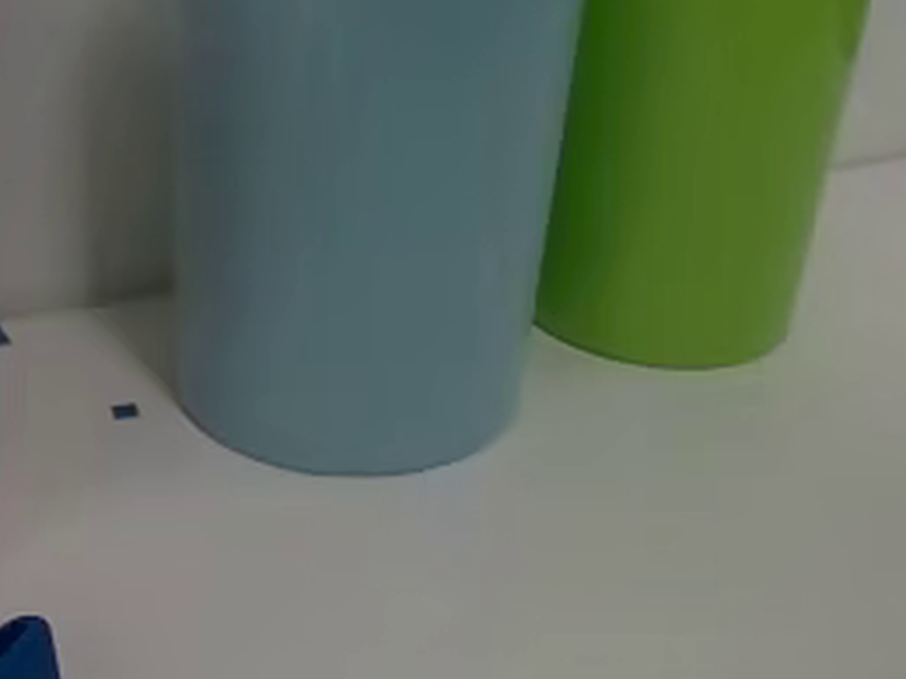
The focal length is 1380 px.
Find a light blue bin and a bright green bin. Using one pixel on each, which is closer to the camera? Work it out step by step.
Light blue bin: at (372, 99), depth ≈ 47.9 cm
Bright green bin: at (722, 29), depth ≈ 58.9 cm
Depths: 47.9 < 58.9
Closer: light blue bin
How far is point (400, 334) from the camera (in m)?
0.53
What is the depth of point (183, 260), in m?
0.55
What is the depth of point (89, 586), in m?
0.47
